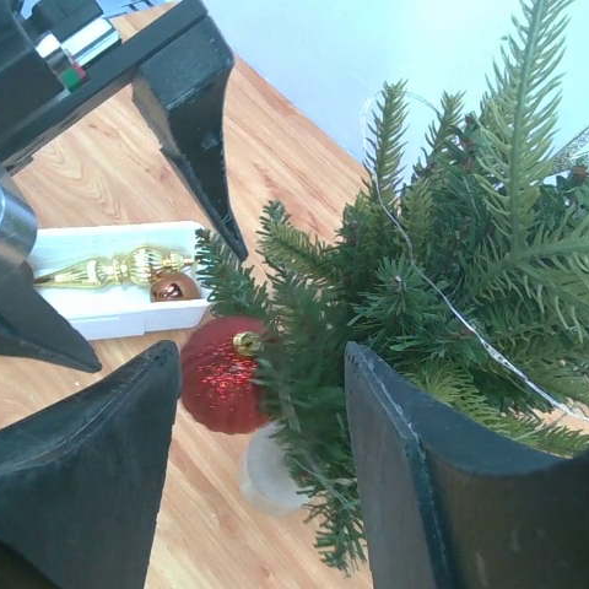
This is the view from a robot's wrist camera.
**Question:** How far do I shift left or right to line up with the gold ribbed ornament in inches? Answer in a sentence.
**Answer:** I need to move sideways to line up with the gold ribbed ornament, and the move is 5.5 inches left.

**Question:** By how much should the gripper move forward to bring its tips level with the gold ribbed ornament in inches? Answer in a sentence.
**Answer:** Ignoring sideways offset, the gold ribbed ornament is ahead of the fingertips along the tool axis by 10.7 inches.

